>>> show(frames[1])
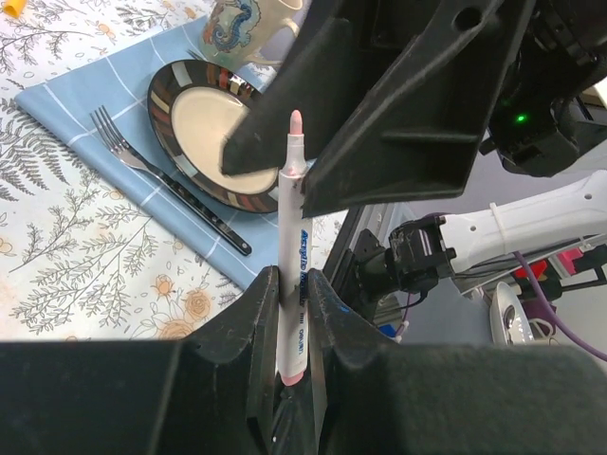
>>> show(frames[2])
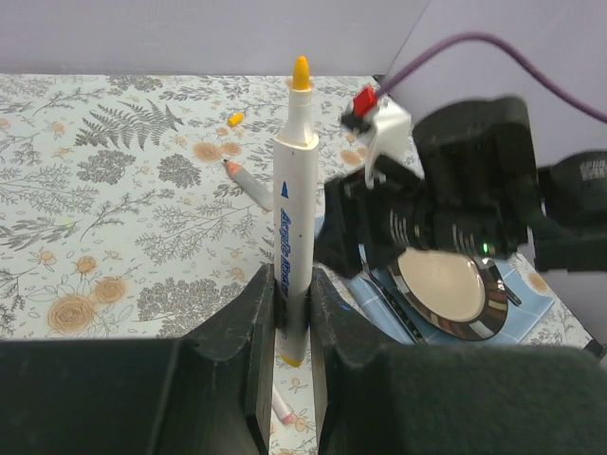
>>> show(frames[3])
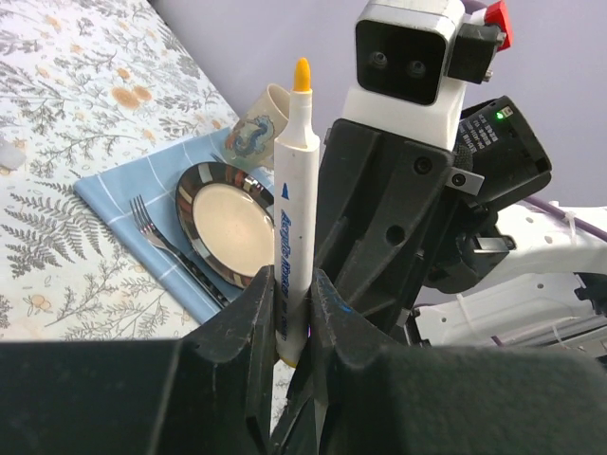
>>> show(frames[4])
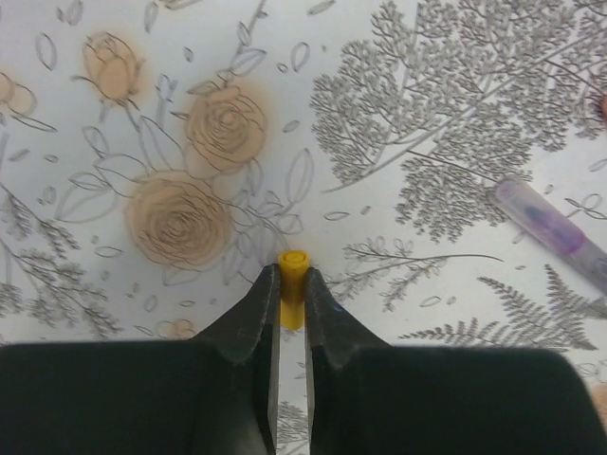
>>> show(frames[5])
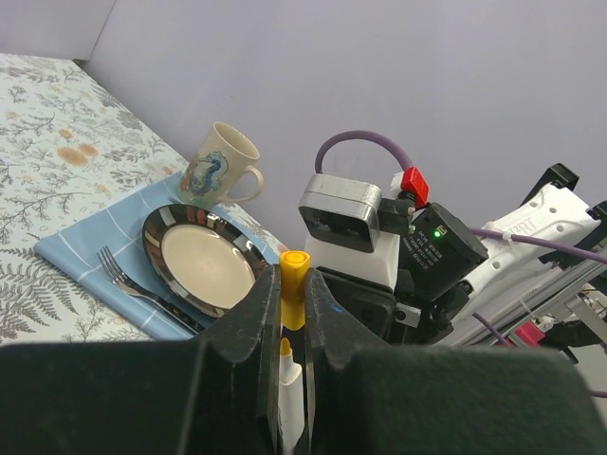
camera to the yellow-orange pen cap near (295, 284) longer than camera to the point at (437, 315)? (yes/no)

no

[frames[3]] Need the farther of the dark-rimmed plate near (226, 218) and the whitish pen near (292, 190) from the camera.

dark-rimmed plate

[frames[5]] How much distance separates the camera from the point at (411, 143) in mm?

722

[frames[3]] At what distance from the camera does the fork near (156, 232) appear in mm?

454

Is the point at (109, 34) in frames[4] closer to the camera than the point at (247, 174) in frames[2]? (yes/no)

yes

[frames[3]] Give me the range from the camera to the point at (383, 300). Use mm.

179

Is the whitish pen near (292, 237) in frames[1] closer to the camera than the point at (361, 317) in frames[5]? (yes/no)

yes

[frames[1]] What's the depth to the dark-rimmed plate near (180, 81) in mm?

451

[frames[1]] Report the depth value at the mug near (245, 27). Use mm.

491

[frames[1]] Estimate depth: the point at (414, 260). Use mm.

469

